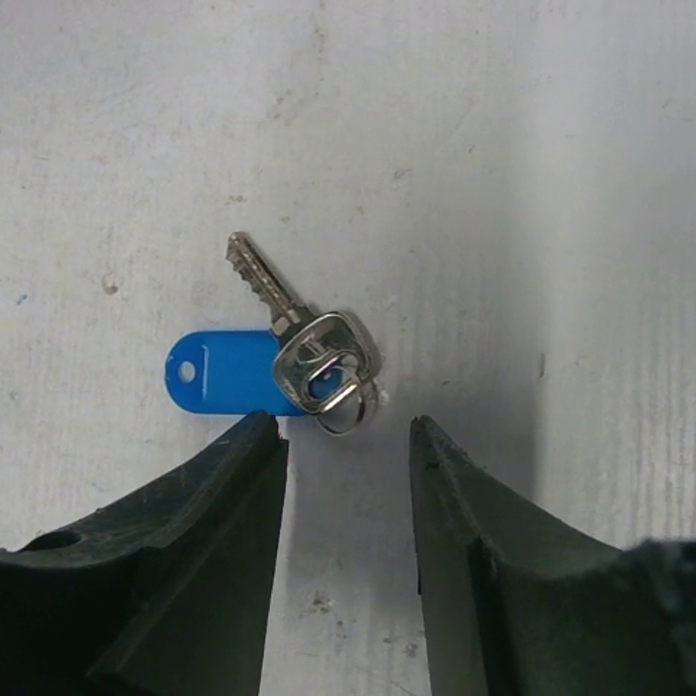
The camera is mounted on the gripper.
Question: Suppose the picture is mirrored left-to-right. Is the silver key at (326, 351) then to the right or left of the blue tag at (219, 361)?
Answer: left

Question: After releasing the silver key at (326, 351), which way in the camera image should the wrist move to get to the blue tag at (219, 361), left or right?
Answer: left

